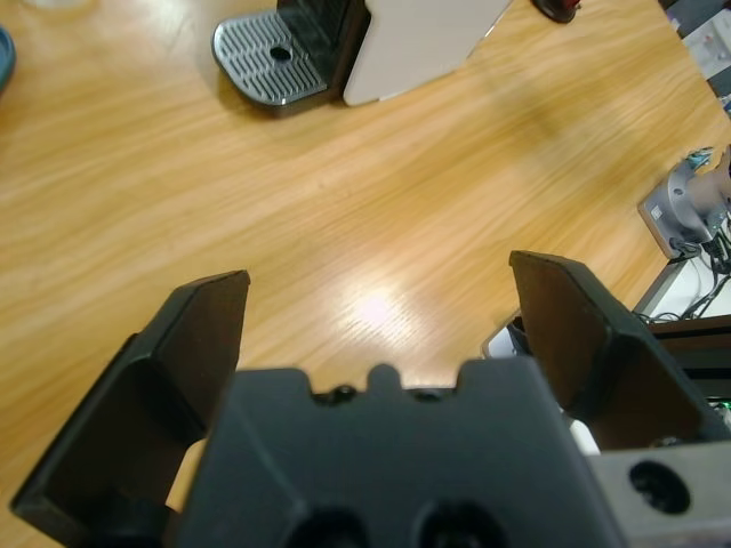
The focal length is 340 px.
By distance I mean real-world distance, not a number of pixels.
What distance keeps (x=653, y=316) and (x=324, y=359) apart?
460mm

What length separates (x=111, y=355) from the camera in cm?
22.8

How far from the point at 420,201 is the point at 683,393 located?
12.35 inches

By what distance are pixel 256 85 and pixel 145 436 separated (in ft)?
0.960

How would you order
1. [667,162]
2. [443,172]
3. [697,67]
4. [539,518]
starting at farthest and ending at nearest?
[697,67]
[667,162]
[443,172]
[539,518]

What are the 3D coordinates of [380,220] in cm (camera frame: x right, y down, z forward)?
(0.8, -7.3, 32.9)

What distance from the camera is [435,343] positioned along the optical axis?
32.7cm

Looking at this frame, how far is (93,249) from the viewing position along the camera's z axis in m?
0.236

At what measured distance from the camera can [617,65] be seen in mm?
558

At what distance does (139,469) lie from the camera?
0.228ft

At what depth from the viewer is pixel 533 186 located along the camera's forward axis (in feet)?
1.382

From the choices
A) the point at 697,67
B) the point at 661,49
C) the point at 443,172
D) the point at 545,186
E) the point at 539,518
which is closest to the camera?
the point at 539,518

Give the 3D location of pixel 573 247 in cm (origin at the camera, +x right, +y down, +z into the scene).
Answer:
(25.4, -6.2, 42.8)

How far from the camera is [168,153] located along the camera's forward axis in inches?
10.50

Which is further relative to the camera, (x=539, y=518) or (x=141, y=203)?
(x=141, y=203)

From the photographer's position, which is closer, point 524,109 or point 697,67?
point 524,109

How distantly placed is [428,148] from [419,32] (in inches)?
4.21

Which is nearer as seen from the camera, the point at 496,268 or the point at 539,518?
the point at 539,518

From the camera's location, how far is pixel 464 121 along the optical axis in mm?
397

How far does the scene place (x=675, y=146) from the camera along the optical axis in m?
0.582

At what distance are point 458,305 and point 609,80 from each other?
0.500 m

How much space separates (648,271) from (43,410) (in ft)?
2.190

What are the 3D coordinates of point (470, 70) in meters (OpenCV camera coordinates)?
(0.119, -0.278, 0.416)
